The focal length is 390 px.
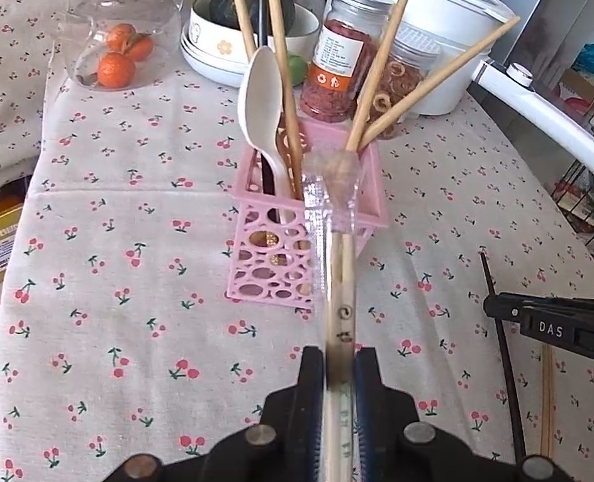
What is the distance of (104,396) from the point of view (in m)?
0.190

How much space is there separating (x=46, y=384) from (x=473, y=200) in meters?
0.416

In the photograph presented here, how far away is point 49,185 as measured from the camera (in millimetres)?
267

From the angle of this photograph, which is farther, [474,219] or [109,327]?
[474,219]

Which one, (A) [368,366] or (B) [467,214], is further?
(B) [467,214]

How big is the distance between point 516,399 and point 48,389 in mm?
319

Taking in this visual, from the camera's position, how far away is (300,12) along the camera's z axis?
425 millimetres

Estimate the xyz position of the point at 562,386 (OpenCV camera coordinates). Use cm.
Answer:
(22.4, 12.2, 25.5)

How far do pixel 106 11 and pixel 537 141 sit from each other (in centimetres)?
152.0

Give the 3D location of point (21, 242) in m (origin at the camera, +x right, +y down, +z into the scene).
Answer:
(-0.205, -0.002, 0.233)

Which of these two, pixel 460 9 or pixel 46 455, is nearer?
pixel 46 455

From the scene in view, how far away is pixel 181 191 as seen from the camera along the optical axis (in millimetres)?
295

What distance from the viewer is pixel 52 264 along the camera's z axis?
0.753 feet

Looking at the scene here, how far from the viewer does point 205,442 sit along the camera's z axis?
0.617 feet

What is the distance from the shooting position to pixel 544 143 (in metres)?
1.306

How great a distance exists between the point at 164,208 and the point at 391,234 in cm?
18.6

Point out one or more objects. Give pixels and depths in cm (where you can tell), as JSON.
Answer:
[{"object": "pink perforated plastic utensil basket", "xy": [286, 251], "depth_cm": 21.1}, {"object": "white plastic spoon", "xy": [263, 98], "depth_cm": 18.4}, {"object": "clear plastic sleeve", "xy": [341, 320]}]

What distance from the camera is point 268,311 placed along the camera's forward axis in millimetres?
252
